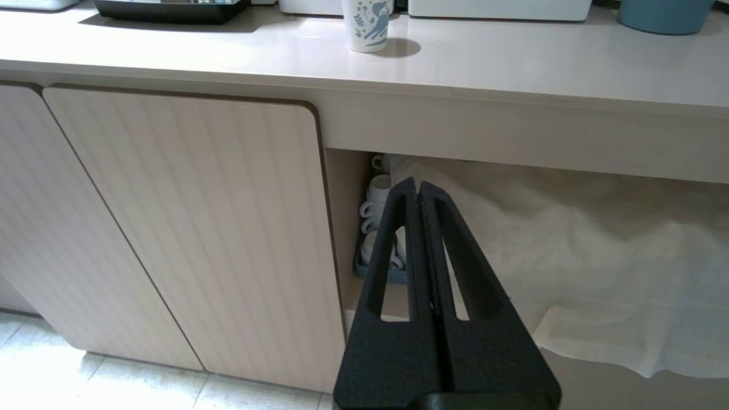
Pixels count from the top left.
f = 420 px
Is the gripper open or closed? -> closed
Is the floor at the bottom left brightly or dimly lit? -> The floor at the bottom left is brightly lit.
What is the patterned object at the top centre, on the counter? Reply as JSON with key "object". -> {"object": "paper cup"}
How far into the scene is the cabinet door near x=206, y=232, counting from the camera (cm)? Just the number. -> 74.6
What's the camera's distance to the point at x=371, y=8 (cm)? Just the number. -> 52.8
